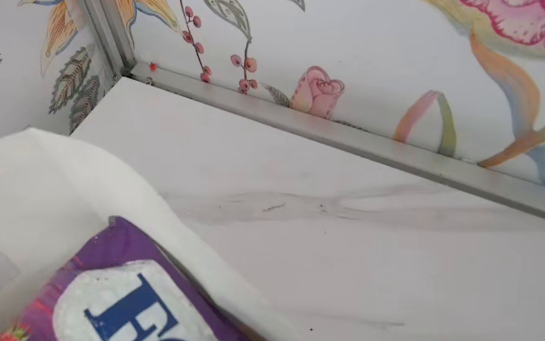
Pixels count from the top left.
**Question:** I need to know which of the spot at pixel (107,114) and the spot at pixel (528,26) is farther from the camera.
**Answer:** The spot at pixel (107,114).

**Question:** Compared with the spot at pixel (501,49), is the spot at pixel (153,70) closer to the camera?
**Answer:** No.

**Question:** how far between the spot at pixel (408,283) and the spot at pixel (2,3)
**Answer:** Around 18 in.

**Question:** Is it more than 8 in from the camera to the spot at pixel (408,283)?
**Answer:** Yes.

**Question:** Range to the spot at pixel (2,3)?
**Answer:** Around 16 in.

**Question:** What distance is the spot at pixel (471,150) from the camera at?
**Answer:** Around 17 in.

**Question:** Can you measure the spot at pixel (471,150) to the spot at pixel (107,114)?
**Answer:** Around 15 in.

